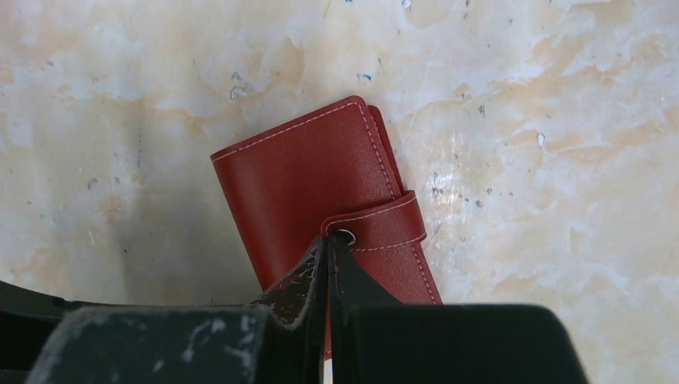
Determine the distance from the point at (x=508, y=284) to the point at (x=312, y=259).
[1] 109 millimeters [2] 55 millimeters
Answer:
1
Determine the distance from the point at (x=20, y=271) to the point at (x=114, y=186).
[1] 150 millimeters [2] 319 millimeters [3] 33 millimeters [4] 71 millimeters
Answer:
4
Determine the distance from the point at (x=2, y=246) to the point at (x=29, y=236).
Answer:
16 millimeters
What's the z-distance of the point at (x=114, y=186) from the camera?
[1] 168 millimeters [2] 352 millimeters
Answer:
1
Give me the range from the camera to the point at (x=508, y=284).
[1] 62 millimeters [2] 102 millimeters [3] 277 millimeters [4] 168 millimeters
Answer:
4
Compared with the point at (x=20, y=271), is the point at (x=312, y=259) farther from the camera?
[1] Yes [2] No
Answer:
2
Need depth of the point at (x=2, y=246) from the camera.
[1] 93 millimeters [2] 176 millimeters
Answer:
2
